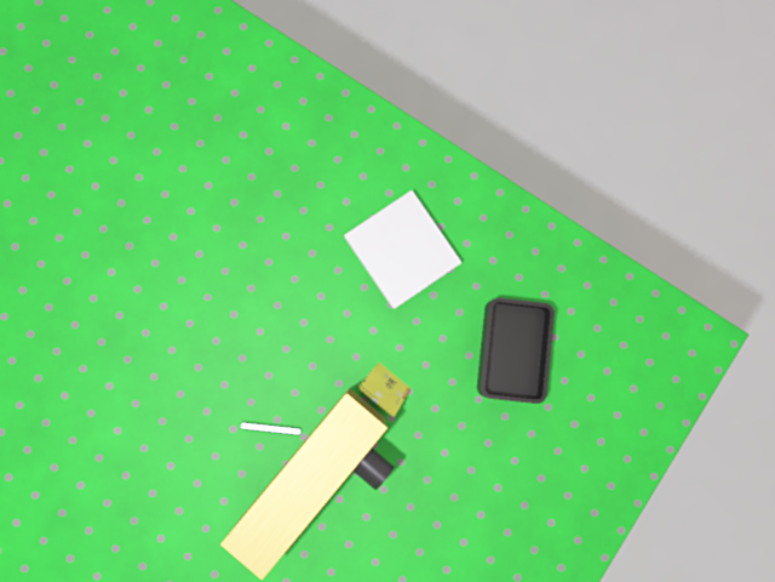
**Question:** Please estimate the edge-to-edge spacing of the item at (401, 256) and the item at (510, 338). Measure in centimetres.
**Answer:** 5

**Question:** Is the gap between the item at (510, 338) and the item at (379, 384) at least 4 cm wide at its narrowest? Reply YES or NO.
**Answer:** YES

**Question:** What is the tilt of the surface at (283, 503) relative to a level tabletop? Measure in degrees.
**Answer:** 0

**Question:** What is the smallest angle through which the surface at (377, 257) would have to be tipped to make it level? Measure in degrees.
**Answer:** 0

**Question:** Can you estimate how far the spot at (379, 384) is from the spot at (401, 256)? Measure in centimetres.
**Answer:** 14

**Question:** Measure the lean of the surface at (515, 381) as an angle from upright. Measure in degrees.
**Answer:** 90

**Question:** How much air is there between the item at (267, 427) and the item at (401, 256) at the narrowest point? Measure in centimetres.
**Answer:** 17

